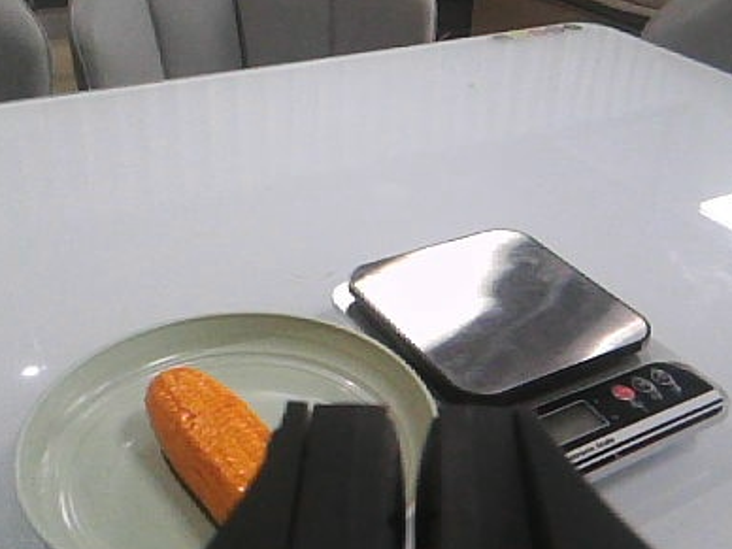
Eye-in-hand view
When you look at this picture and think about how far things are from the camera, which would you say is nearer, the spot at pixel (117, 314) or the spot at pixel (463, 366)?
The spot at pixel (463, 366)

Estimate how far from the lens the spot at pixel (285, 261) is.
643mm

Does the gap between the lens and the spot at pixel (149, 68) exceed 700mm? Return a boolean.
True

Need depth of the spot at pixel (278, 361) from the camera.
527mm

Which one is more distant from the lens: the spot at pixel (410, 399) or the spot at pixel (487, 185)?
The spot at pixel (487, 185)

